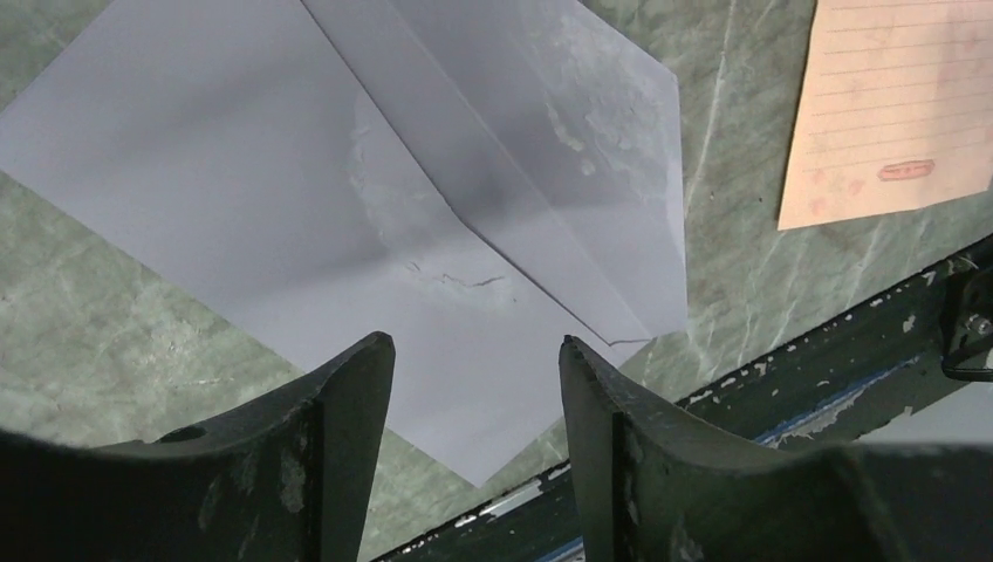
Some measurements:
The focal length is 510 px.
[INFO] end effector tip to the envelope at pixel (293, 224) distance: 2.9 in
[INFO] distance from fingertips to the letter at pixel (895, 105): 8.9 in
